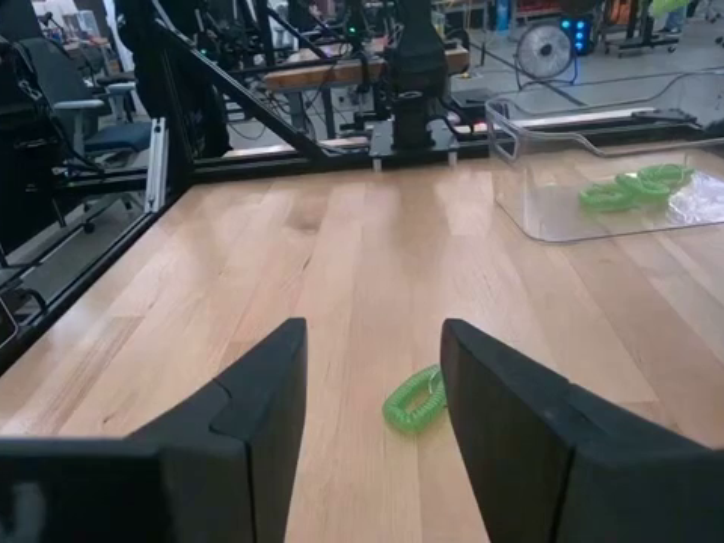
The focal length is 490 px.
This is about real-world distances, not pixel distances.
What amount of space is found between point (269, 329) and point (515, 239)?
0.858 feet

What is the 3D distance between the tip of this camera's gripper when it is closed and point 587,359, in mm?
270

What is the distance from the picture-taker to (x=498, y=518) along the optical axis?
80 mm

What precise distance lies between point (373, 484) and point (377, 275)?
0.747 ft

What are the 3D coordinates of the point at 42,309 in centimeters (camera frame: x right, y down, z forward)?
(-31.0, 3.7, 45.3)

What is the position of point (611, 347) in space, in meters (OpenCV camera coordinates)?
(0.168, 0.052, 0.342)

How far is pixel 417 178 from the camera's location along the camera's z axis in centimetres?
69.2

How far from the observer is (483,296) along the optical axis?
0.413m

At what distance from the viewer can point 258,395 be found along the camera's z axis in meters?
0.070

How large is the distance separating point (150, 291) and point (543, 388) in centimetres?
47.0

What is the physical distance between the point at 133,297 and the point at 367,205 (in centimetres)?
29.7

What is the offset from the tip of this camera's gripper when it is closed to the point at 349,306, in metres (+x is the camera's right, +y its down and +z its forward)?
(-0.014, 0.011, 0.308)

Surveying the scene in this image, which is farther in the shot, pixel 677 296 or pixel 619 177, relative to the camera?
pixel 619 177

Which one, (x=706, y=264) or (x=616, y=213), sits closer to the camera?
(x=706, y=264)

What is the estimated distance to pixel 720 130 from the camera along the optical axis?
0.660m

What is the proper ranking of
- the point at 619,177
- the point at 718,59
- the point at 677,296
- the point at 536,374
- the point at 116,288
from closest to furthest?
the point at 536,374 < the point at 677,296 < the point at 116,288 < the point at 619,177 < the point at 718,59

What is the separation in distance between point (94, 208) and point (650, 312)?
29.25 inches

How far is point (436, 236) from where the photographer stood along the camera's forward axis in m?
0.524

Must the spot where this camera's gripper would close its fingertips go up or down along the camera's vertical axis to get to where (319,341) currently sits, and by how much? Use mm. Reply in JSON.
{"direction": "down", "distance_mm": 35}

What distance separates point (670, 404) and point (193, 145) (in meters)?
0.717

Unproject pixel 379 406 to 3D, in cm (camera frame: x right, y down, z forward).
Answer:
(1.1, 8.6, 31.2)

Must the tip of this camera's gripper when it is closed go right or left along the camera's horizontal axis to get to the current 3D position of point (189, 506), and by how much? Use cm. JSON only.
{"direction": "left", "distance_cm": 1.8}

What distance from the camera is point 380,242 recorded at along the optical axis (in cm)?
52.2

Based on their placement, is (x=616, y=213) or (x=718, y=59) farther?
(x=718, y=59)

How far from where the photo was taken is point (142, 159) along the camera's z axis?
87.1 centimetres

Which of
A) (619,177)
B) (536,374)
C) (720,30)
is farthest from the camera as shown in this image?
(720,30)

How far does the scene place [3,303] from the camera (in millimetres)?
398
